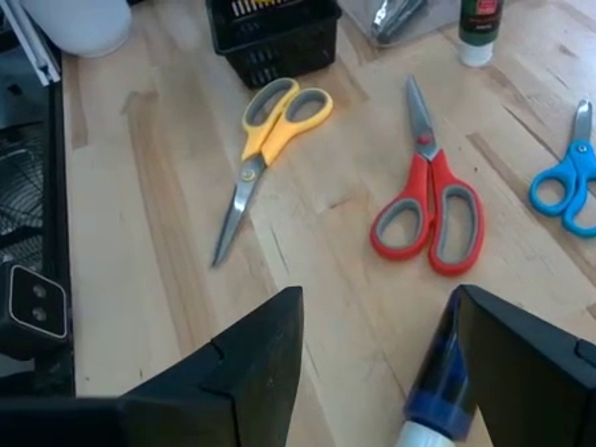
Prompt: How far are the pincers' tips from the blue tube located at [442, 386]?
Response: Approx. 4.8 inches.

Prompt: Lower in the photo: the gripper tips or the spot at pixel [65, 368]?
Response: The spot at pixel [65, 368].

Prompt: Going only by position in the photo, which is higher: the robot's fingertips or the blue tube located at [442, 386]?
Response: The robot's fingertips.

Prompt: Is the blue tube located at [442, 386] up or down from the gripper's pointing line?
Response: Down.

